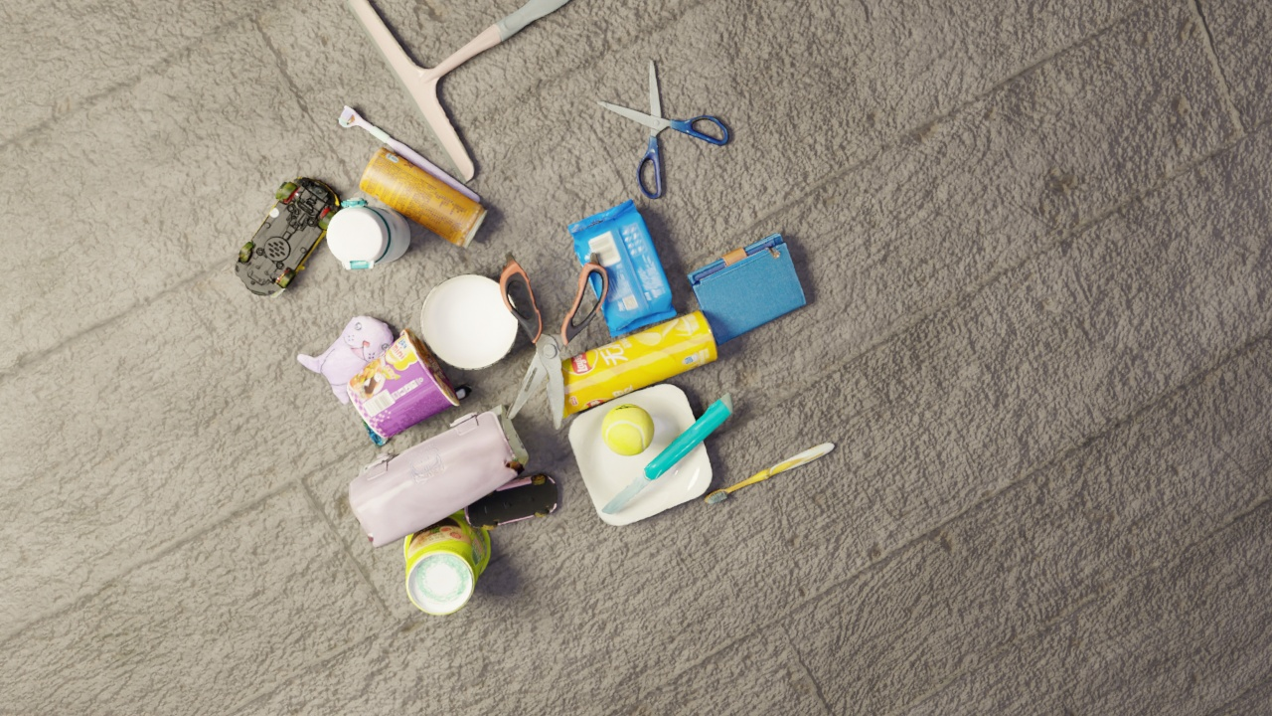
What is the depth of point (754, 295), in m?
1.15
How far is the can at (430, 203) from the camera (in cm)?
109.3
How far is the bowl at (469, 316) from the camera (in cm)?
111.8
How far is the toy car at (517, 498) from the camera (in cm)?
117.1
